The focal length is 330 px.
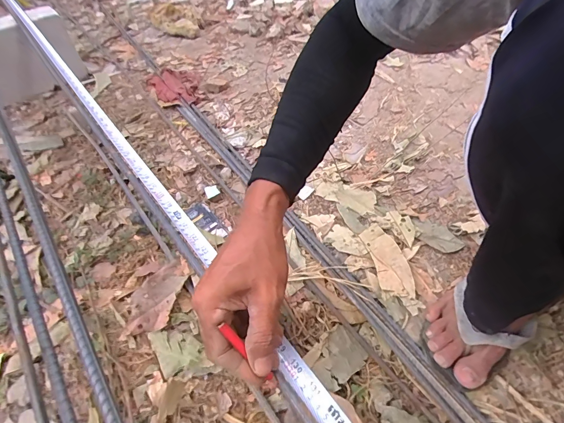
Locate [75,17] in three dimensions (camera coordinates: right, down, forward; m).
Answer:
(-0.839, -0.788, 1.336)

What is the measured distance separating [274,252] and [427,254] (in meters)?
0.38

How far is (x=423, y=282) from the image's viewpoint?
1.711 feet

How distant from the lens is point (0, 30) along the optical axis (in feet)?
2.67

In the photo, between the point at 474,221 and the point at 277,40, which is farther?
the point at 277,40

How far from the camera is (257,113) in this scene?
2.771 ft

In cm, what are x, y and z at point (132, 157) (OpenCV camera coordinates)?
(-23.3, -8.4, 51.1)

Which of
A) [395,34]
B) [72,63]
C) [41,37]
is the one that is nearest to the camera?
[395,34]

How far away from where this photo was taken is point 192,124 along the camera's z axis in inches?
32.84

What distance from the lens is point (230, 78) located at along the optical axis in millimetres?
974

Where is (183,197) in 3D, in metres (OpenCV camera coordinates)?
(-0.204, -0.029, 0.683)

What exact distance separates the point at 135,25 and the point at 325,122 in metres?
1.25

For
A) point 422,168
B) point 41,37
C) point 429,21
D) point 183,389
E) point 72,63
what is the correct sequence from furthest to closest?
point 72,63
point 41,37
point 422,168
point 183,389
point 429,21

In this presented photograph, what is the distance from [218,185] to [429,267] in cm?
44.1

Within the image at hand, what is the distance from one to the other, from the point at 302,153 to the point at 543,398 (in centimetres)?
43.6

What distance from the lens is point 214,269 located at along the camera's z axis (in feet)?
0.90

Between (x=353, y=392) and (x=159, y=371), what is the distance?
10.91 inches

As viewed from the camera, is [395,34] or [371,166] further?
[371,166]

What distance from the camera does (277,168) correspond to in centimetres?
30.5

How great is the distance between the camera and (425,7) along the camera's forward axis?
264mm

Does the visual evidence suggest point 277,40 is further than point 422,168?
Yes

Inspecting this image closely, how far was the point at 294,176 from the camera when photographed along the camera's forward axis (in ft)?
1.05

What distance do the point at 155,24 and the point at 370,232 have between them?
1183 millimetres
